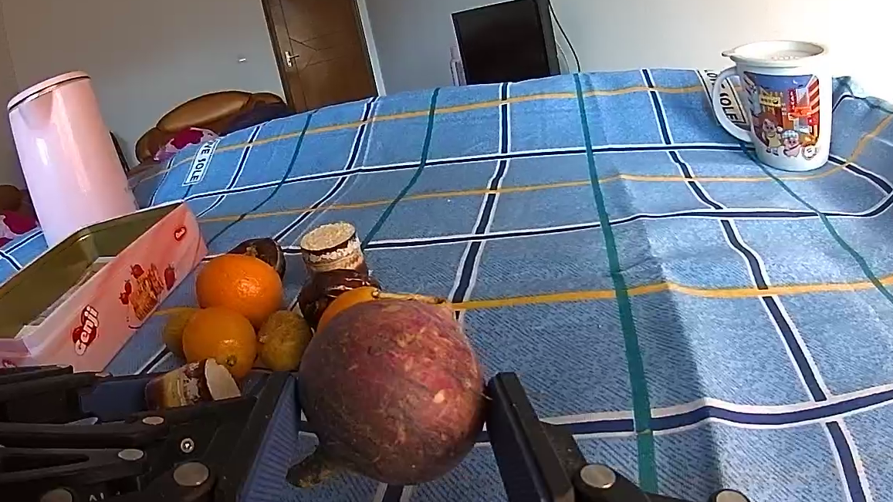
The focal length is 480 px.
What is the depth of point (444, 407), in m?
0.102
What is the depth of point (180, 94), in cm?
389.2
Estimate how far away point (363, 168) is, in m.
0.463
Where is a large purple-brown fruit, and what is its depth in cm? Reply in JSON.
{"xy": [390, 382], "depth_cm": 10.2}
